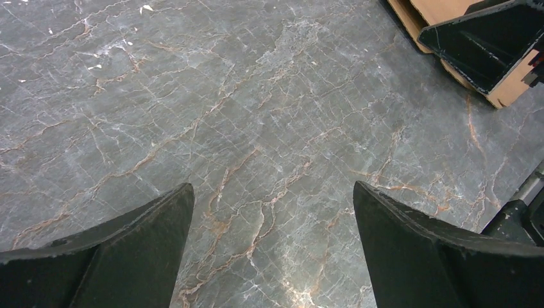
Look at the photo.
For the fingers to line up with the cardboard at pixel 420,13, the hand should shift 17.1 centimetres right.
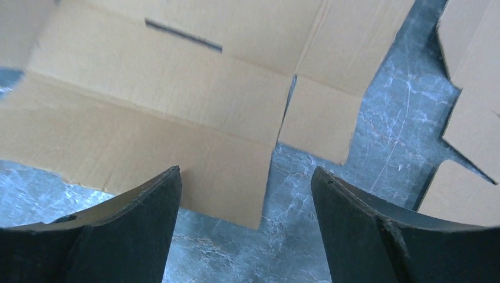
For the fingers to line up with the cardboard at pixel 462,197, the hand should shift 16.3 centimetres right.
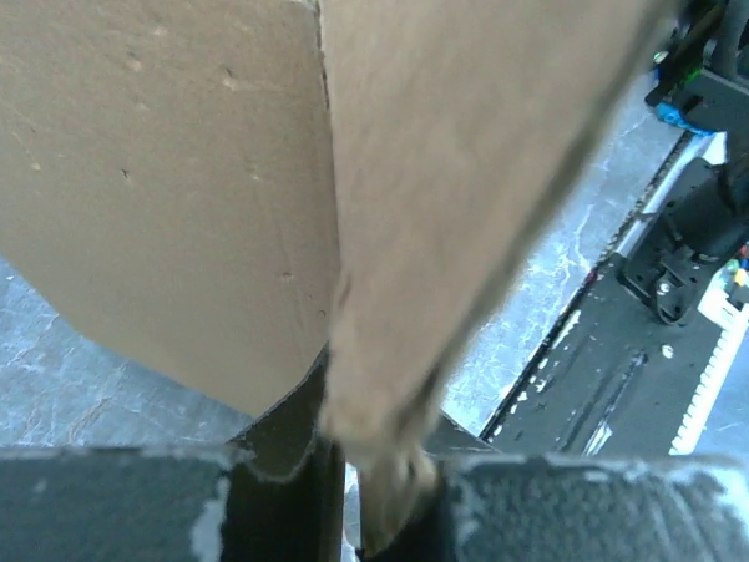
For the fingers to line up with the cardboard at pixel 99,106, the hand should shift 5.9 centimetres left.
